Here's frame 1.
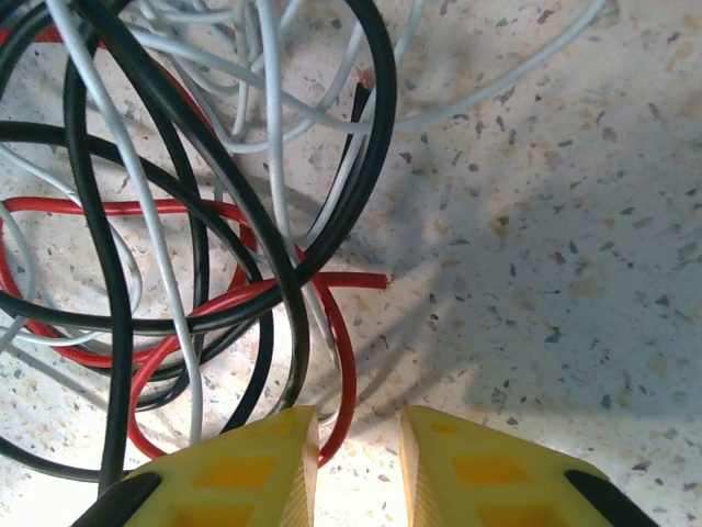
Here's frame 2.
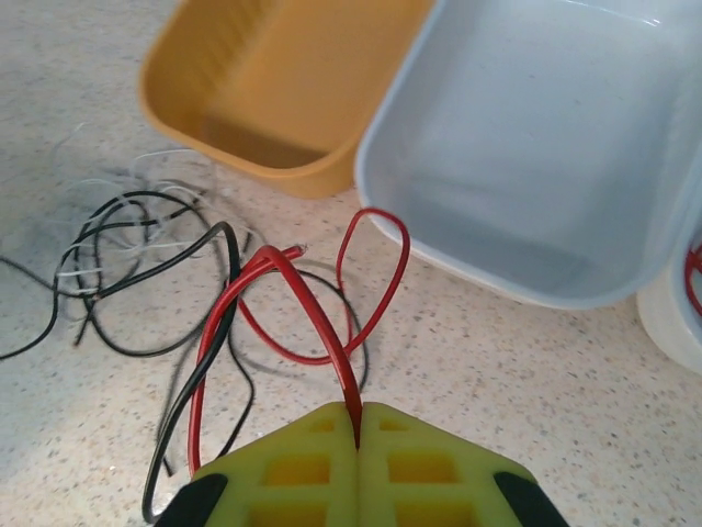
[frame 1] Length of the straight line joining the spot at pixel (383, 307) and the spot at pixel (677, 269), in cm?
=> 5.6 cm
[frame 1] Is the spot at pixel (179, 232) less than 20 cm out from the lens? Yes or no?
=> yes
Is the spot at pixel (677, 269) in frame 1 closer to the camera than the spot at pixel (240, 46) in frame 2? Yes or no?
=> yes
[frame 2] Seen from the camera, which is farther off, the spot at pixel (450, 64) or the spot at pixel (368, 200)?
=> the spot at pixel (450, 64)
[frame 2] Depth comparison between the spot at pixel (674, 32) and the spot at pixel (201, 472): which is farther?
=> the spot at pixel (674, 32)
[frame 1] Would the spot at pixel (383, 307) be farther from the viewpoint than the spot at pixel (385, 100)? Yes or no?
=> yes
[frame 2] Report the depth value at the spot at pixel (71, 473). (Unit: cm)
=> 28.7 cm
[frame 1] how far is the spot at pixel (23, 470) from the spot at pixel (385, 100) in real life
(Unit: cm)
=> 16.6 cm
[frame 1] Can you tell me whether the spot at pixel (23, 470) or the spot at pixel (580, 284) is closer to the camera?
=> the spot at pixel (580, 284)
